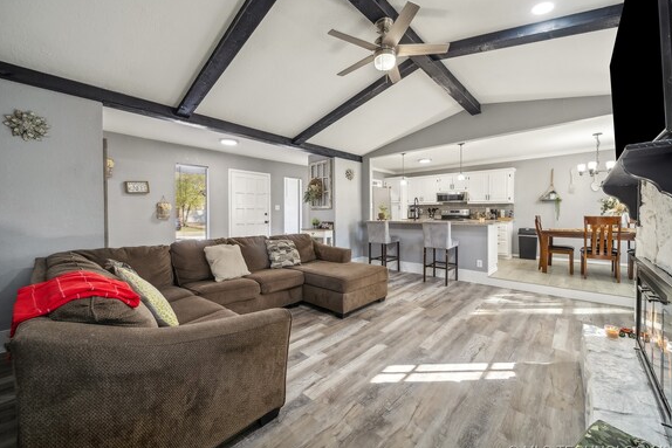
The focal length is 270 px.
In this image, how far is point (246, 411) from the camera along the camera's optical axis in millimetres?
1476

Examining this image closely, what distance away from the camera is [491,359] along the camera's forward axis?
2183 mm

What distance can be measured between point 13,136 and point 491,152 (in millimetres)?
7189

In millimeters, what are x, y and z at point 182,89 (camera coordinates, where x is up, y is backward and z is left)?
(1548, -3168, 1749)

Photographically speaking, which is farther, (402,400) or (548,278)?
(548,278)

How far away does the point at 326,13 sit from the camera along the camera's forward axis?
2.44 meters

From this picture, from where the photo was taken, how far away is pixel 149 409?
1188mm

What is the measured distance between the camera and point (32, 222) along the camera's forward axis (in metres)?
2.62

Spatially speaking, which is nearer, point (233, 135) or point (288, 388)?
point (288, 388)

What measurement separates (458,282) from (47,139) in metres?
5.39

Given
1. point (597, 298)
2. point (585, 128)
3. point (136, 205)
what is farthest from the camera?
point (136, 205)

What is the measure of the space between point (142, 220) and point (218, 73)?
329 cm

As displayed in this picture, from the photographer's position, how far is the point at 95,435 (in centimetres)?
110

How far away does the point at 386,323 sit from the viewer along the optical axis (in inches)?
115

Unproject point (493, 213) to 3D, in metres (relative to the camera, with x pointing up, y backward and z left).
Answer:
(0.28, -6.72, -4.00)

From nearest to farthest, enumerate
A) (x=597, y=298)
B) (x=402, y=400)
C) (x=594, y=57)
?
(x=402, y=400), (x=594, y=57), (x=597, y=298)

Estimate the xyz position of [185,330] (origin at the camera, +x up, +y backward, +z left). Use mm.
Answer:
(-477, -1283, 673)

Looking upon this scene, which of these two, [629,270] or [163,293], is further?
[629,270]

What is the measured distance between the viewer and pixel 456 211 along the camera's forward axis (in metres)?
7.12

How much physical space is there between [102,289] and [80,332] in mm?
240

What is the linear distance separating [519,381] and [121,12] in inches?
160

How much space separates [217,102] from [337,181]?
265cm

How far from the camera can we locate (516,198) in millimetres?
6319
